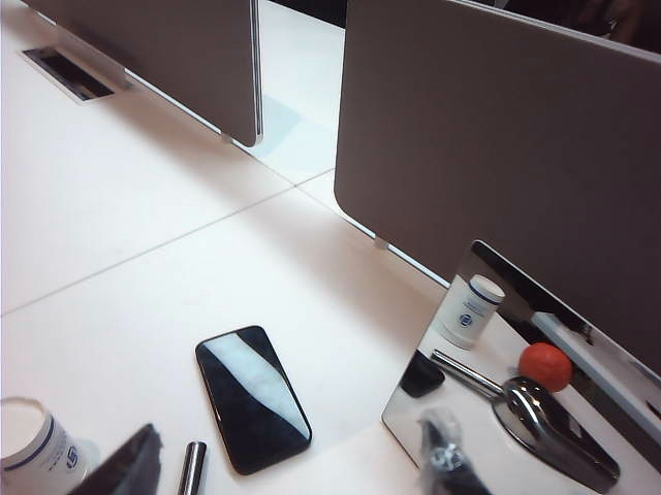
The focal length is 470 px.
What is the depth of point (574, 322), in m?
0.323
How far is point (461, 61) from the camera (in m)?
0.475
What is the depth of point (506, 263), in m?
0.356
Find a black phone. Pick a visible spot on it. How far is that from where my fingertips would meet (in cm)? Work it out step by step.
Where the fingertips would meet: at (292, 428), depth ≈ 9.6 cm
Black phone: at (264, 428), depth ≈ 46.3 cm
Ahead = object depth - fingertip depth = 46.3 - 9.6 = 36.7 cm
Right of the fingertips ≈ -6.1 cm
Down from the fingertips ≈ 14.2 cm
Distance = √(ahead² + right² + down²) = √(36.7² + (-6.1)² + 14.2²) = 39.8 cm
